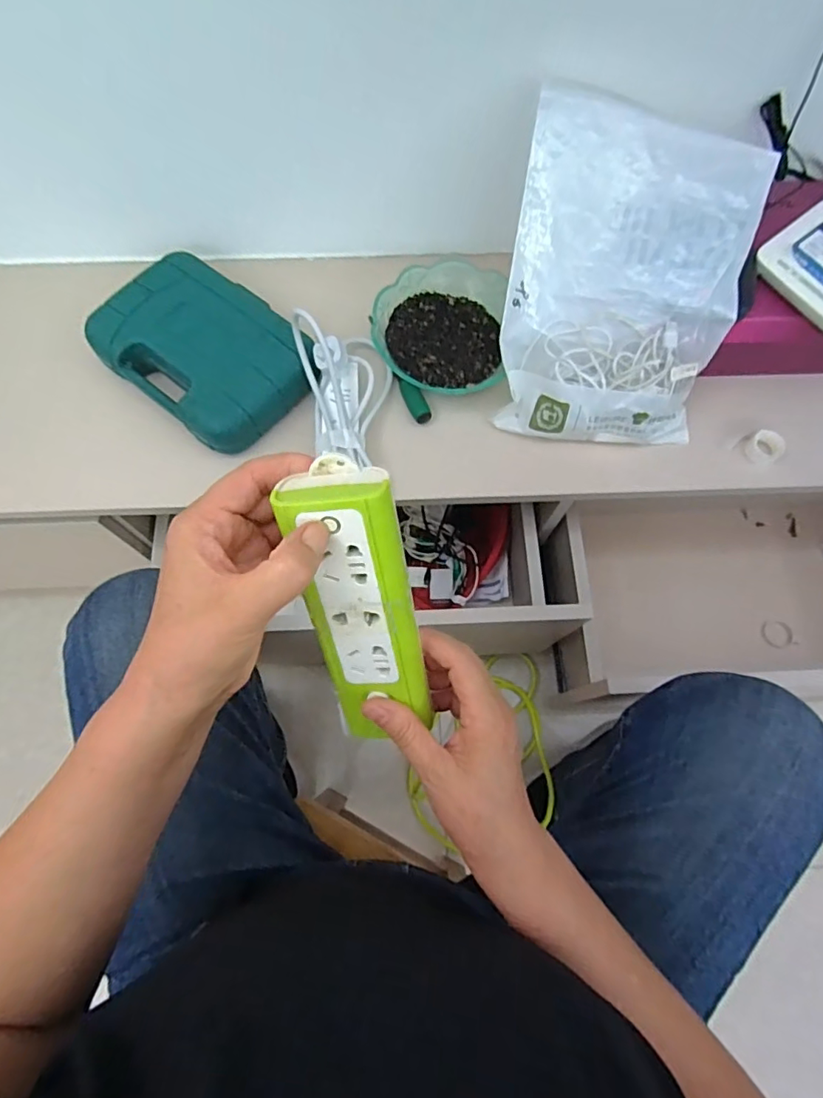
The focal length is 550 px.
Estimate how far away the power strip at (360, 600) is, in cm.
29.2
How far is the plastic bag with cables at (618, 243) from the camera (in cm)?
56.7
